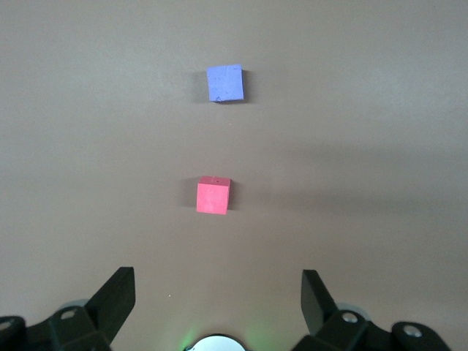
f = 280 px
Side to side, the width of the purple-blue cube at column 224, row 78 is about 6 cm.
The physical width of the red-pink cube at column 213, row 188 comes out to 6 cm.
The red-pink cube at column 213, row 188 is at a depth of 55 cm.
